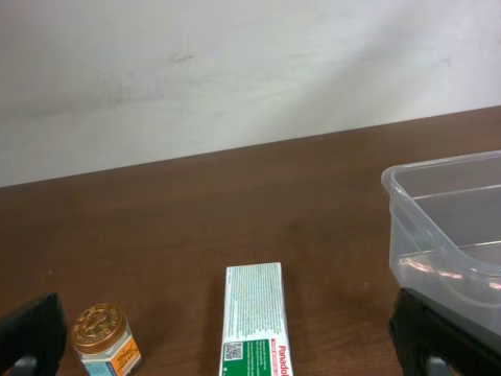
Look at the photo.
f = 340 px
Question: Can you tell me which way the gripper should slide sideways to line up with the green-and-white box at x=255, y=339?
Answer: right

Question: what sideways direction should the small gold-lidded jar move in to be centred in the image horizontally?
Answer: right

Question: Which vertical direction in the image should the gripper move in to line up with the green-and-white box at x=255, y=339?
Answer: down

